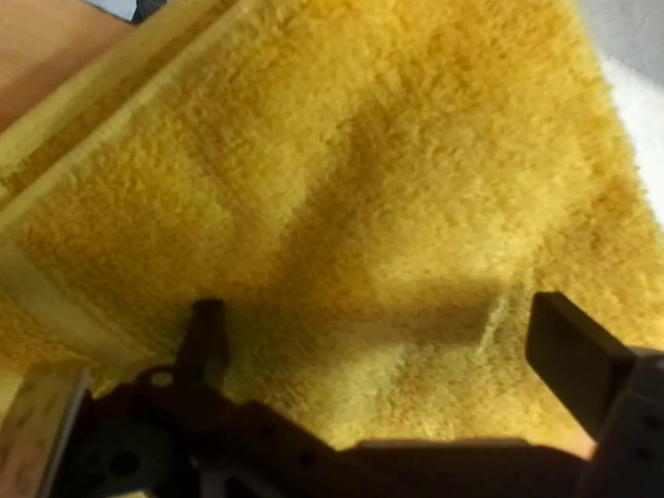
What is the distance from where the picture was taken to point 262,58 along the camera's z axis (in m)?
0.134

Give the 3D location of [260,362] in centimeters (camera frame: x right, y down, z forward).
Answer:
(-2.0, 3.2, 15.7)

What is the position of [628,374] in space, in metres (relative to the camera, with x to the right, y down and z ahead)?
(0.057, 0.024, 0.115)

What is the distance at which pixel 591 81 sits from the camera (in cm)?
16.0

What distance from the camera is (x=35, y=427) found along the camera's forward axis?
9.1 centimetres

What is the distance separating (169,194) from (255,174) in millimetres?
22

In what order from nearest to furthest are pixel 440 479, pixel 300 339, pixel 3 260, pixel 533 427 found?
pixel 440 479
pixel 3 260
pixel 300 339
pixel 533 427

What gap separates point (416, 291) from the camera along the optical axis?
16.1 cm

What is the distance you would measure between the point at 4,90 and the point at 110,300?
0.187 feet

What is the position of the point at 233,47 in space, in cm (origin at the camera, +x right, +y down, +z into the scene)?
(-2.3, -4.7, 13.2)

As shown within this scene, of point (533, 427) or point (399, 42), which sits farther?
point (533, 427)

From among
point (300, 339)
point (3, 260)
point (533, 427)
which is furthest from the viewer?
point (533, 427)

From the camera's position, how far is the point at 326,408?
165 mm

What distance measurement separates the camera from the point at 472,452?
0.299 feet

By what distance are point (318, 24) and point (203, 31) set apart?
27 mm

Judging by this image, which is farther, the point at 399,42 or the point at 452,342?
the point at 452,342

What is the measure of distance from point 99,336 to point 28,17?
0.261 ft

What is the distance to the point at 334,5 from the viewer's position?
13.6cm

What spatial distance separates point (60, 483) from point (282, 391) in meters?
0.082

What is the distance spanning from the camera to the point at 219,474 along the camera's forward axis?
0.288 feet

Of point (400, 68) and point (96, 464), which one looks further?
point (400, 68)

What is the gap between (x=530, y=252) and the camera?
0.556 feet

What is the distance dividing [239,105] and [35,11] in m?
0.052
